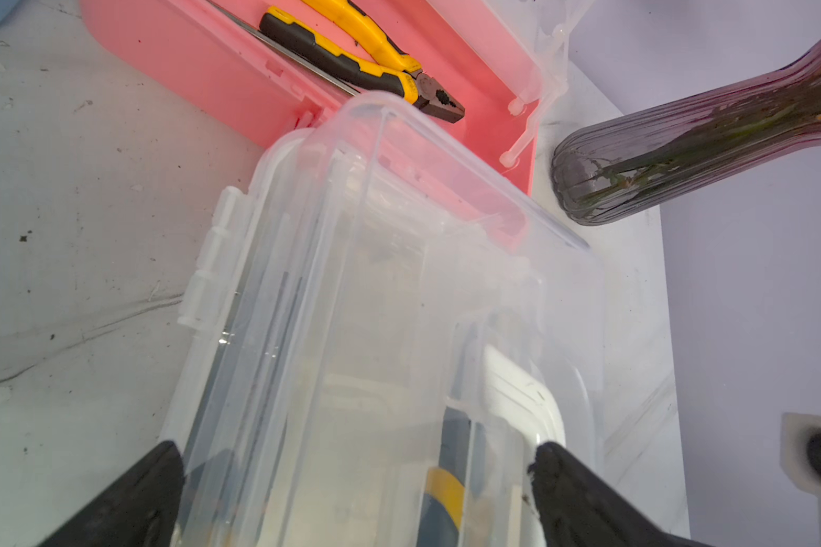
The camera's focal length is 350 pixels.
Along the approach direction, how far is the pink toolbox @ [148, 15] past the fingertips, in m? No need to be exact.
about 0.11 m
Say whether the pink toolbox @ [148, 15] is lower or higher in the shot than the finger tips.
higher
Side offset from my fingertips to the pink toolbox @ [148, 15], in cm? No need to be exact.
left by 9 cm
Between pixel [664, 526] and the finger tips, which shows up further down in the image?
pixel [664, 526]
